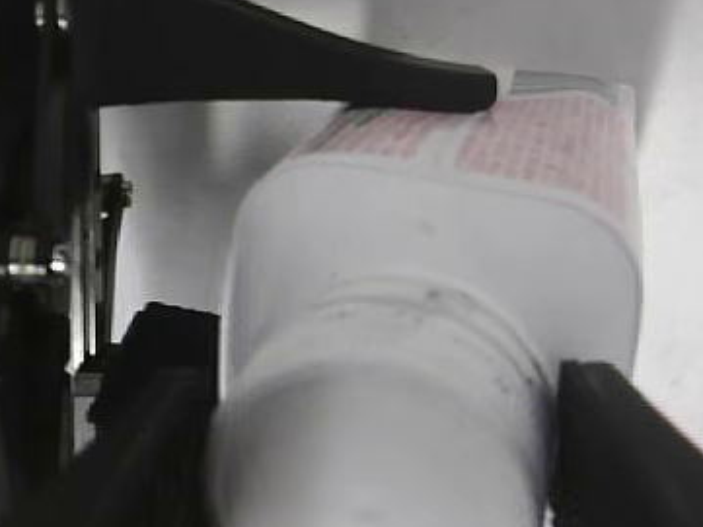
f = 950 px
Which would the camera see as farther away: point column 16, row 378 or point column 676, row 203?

Point column 676, row 203

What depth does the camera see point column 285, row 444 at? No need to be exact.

0.11 meters

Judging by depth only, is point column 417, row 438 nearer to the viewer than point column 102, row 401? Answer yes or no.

Yes

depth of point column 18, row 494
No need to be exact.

0.17 meters

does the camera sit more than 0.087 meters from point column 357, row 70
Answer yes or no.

Yes

